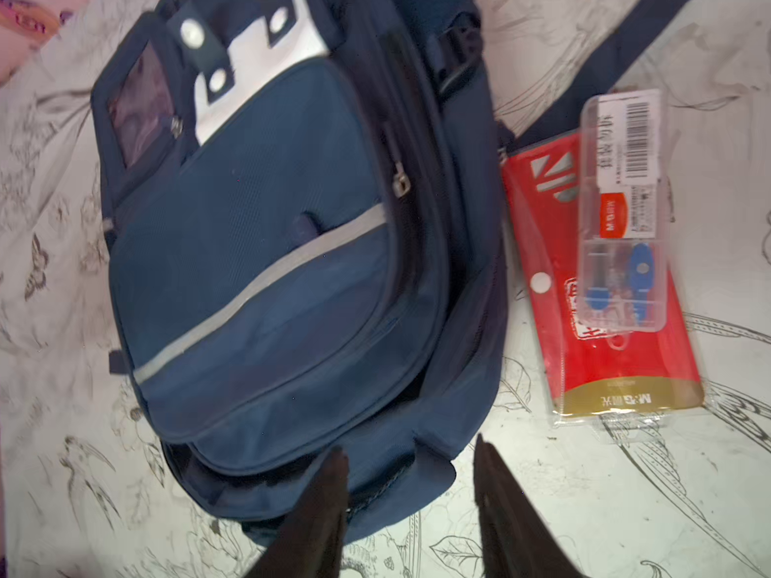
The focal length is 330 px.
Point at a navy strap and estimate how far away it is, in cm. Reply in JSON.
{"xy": [600, 67], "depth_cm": 21.1}
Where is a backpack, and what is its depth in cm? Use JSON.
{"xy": [301, 199], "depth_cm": 18.6}
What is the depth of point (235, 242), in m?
0.207
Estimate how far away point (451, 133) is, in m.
0.179
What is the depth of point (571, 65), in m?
0.221
